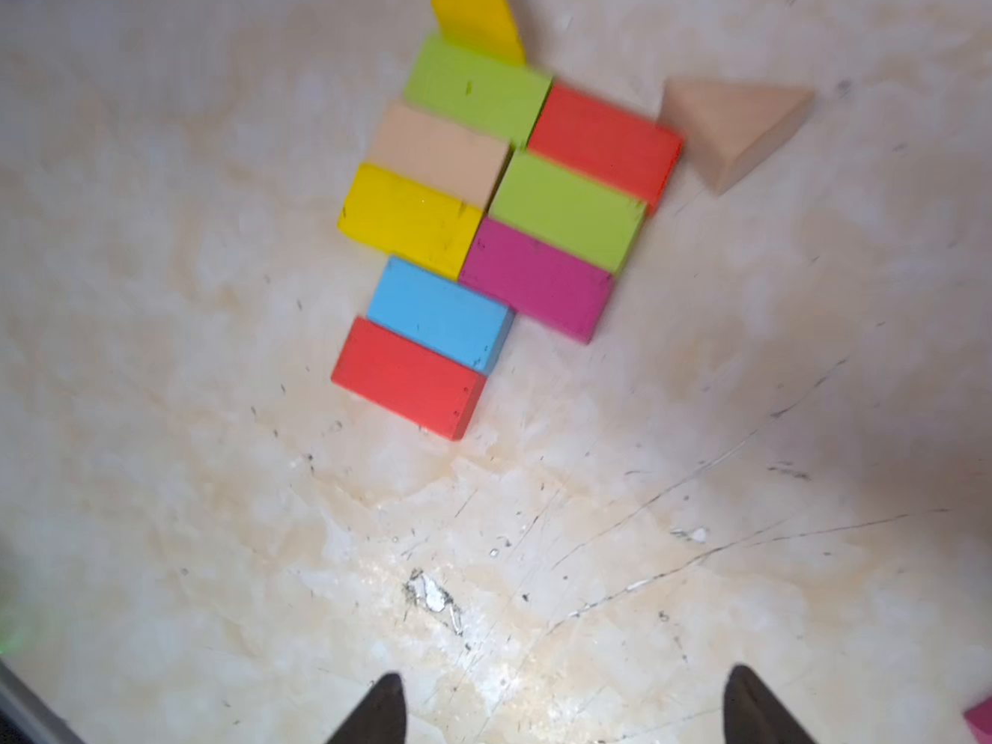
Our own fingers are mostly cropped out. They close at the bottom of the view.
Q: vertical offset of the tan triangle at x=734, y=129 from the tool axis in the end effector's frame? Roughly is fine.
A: 10cm up.
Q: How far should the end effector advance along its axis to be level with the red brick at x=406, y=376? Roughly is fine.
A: Approximately 14cm.
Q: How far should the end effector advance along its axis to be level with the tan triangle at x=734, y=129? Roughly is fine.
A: Approximately 15cm.
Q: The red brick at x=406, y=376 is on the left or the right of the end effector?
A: Left.
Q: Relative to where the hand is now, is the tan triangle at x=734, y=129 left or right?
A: Right.
